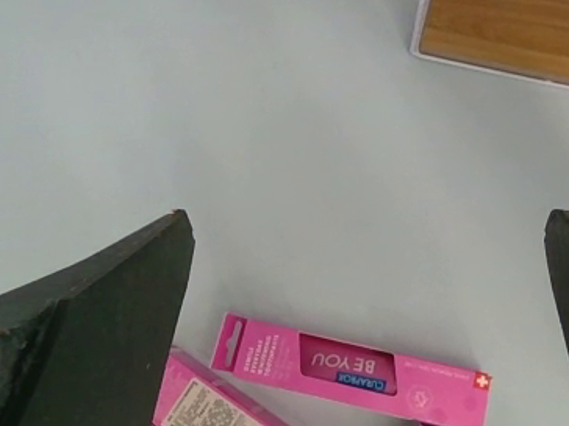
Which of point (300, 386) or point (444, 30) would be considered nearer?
point (300, 386)

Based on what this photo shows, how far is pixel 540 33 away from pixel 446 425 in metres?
0.29

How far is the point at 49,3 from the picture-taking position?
507 millimetres

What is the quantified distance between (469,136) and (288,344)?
0.655 ft

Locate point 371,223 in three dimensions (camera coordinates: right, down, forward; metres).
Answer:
(0.063, 0.008, 0.439)

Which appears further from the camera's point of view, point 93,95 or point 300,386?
point 93,95

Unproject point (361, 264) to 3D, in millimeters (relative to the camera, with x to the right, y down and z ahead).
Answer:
(55, 36, 433)

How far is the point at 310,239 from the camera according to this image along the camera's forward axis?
442 millimetres

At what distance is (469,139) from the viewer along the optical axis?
1.455 ft

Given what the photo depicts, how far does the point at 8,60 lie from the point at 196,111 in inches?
6.13

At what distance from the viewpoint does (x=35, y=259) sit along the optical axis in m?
0.46

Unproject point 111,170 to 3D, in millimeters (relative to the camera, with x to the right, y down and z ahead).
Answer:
(-125, -32, 469)

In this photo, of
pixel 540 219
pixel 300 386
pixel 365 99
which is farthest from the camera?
pixel 365 99

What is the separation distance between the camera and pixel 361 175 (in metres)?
0.45

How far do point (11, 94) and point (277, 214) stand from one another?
0.745 feet

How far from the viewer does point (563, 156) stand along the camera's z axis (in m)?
0.43

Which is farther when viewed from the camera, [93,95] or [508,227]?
[93,95]

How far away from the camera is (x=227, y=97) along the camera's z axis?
1.550 feet

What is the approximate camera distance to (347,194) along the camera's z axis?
17.54 inches

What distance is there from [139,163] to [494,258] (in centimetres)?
26.8

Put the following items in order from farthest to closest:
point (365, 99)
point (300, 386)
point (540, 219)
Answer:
point (365, 99), point (540, 219), point (300, 386)

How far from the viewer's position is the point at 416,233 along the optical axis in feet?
1.42
